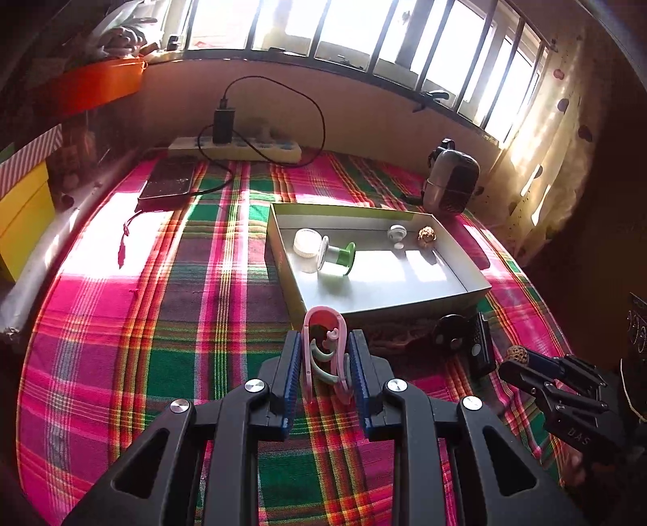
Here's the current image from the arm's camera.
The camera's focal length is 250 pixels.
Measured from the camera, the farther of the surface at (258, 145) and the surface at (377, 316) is the surface at (258, 145).
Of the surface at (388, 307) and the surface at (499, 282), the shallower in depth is the surface at (388, 307).
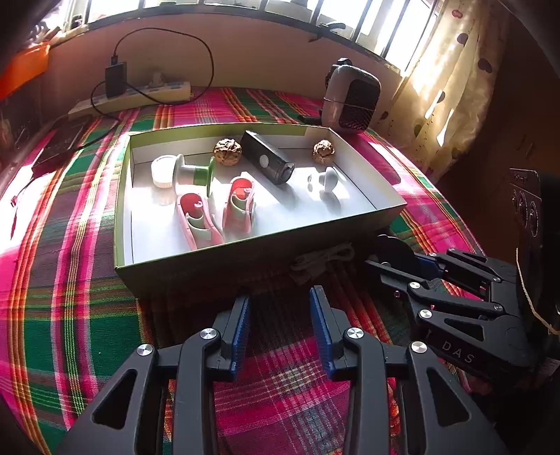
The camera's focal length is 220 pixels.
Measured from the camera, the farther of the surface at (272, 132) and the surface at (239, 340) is the surface at (272, 132).
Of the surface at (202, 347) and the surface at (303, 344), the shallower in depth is the surface at (202, 347).
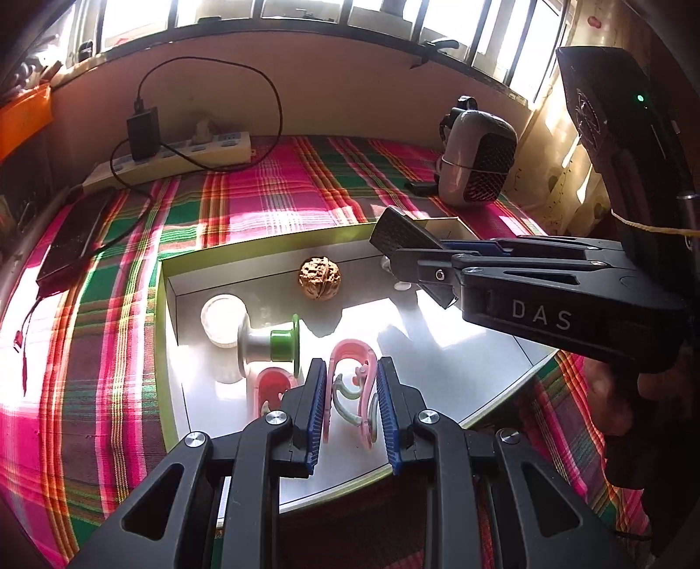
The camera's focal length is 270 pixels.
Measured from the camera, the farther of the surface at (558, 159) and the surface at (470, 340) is the surface at (558, 159).
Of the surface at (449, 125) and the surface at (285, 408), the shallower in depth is the surface at (285, 408).
